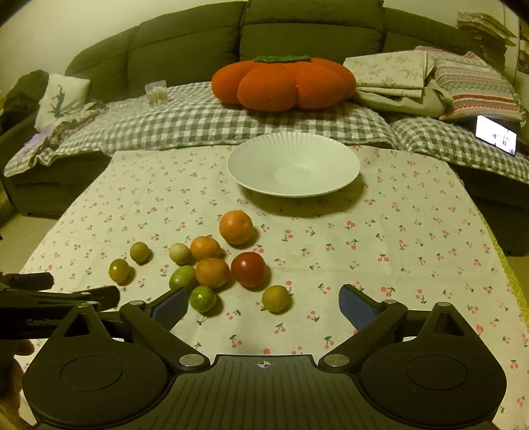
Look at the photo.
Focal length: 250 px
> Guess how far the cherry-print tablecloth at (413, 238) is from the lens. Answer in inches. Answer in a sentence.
The depth of the cherry-print tablecloth at (413, 238) is 11.5 inches.
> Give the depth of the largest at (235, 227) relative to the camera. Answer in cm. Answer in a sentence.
The distance from the camera to the largest at (235, 227) is 29.1 centimeters.
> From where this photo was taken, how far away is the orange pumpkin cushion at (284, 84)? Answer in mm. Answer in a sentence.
The orange pumpkin cushion at (284, 84) appears at a camera distance of 443 millimeters.
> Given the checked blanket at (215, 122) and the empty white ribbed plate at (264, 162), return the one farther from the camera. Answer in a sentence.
As for the checked blanket at (215, 122) and the empty white ribbed plate at (264, 162), the farther away is the checked blanket.
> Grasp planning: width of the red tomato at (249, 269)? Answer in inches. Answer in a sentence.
The red tomato at (249, 269) is roughly 1.4 inches across.
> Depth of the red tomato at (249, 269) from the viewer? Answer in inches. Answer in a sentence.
The estimated depth of the red tomato at (249, 269) from the camera is 9.9 inches.
